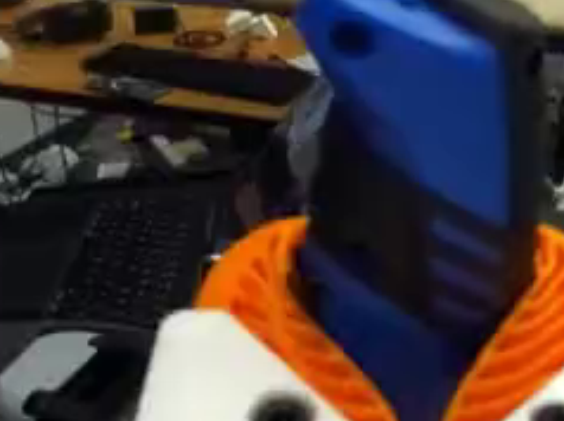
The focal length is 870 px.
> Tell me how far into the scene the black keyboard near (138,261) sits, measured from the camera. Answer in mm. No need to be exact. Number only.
860
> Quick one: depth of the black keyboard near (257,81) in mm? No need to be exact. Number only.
1589
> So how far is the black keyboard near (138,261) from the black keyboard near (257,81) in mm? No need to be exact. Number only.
773
